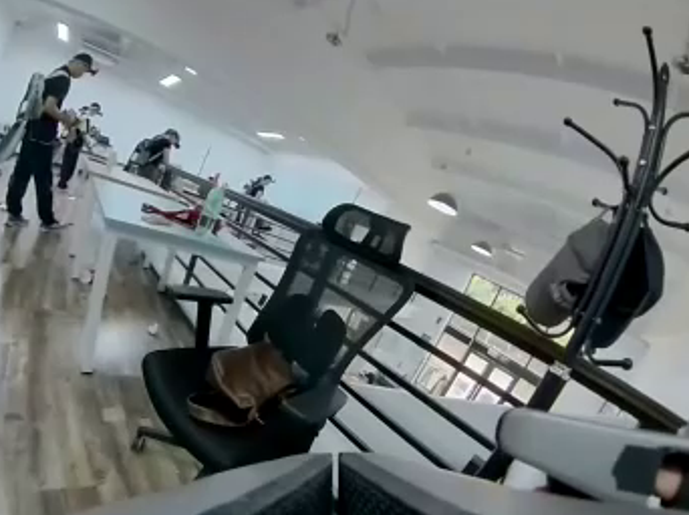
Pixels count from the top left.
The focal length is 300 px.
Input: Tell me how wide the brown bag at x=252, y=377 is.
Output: 20.9 cm
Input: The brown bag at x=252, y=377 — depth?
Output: 93.3 cm
